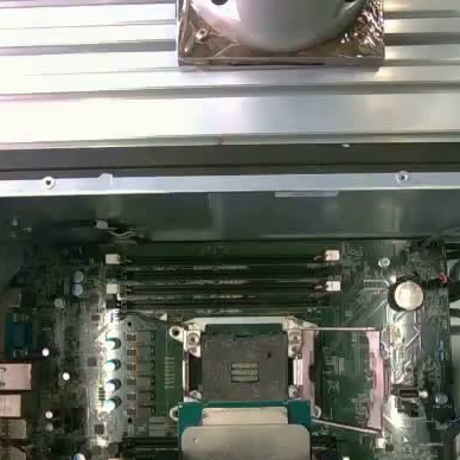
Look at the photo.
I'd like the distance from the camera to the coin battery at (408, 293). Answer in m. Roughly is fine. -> Depth: 0.32 metres.
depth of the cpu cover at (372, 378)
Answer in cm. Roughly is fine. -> 32 centimetres, roughly.
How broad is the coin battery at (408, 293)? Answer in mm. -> My estimate is 24 millimetres.
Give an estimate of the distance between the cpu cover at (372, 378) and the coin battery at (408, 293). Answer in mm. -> Approximately 63 millimetres.
